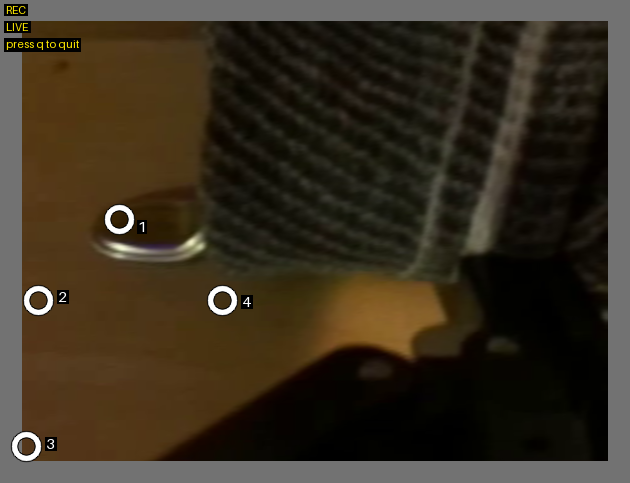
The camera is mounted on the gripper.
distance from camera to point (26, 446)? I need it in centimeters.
Somewhere near 17.7 cm.
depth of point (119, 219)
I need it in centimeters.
I'd estimate 19.9 cm.
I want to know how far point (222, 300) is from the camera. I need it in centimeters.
About 19.2 cm.
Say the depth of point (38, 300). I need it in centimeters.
19.4 cm or so.
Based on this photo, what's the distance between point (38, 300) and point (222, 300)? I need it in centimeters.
About 3.9 cm, straight-line.
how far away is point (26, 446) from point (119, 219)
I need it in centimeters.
Roughly 5.1 cm in a straight line.
